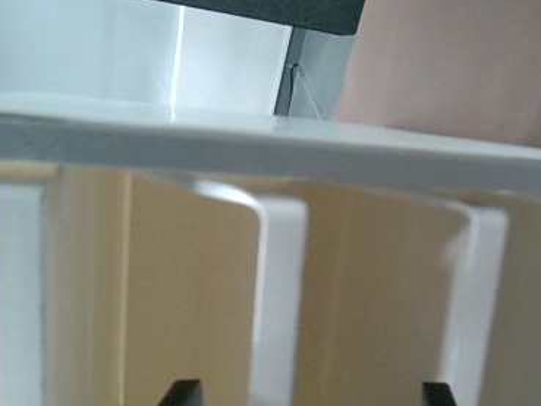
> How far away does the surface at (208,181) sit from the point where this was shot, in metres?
0.156 metres
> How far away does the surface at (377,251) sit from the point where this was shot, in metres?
0.232 metres
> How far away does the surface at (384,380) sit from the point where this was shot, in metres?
0.231 metres
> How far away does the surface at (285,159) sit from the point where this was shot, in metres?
0.156 metres
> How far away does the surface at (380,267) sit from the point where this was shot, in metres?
0.231 metres
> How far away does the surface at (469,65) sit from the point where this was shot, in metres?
0.371 metres
